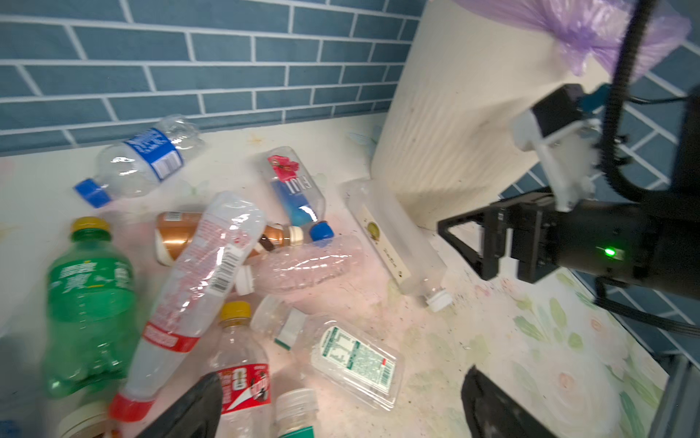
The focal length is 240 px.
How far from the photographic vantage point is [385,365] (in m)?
0.248

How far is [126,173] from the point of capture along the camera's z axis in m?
0.304

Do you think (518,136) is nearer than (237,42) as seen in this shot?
Yes

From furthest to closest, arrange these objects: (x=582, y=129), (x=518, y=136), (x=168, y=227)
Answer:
(x=168, y=227), (x=518, y=136), (x=582, y=129)

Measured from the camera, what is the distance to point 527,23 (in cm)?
20.3

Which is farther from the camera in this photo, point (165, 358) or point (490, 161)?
point (490, 161)

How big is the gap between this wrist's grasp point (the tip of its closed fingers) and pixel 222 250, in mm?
187

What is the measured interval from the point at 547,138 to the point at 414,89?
0.170m

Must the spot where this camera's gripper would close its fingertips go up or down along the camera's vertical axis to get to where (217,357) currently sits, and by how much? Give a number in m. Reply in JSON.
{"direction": "down", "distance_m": 0.053}

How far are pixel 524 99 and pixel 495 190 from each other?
136mm

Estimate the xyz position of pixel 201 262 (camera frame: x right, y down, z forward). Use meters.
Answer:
(-0.129, 0.020, 0.227)

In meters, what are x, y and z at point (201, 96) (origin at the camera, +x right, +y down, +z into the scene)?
(-0.237, -0.227, 0.416)

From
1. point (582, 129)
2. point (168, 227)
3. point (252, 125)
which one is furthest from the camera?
point (252, 125)

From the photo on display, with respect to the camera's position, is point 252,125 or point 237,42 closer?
point 237,42

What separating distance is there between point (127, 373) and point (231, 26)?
0.433 meters

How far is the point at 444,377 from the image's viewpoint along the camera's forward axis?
12.56 inches

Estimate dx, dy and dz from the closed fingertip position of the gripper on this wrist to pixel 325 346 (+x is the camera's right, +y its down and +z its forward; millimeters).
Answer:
(-14, 49, 149)

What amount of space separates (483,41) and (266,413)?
0.376 meters

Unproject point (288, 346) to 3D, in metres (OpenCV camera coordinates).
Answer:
(-0.055, 0.104, 0.257)

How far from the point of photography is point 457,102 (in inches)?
10.76

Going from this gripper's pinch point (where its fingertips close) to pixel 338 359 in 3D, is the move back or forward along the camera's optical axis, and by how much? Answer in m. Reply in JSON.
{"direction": "forward", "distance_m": 0.147}

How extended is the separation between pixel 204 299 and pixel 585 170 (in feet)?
1.119

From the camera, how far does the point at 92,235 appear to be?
0.255 meters

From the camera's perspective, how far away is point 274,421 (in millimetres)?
243

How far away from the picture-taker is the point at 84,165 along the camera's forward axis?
34.0cm

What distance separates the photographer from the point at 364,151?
519 mm

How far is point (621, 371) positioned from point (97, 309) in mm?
717
